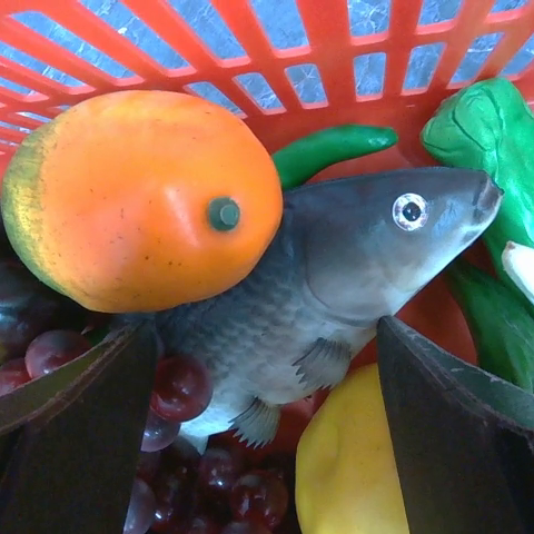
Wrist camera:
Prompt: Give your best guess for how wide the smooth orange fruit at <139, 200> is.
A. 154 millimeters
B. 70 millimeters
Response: B

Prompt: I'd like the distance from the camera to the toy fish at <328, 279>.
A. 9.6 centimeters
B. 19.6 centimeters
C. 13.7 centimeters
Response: C

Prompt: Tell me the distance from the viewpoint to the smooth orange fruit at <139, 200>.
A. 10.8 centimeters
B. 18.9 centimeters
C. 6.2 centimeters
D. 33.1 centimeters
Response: A

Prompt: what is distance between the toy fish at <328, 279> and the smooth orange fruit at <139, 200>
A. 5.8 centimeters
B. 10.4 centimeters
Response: A

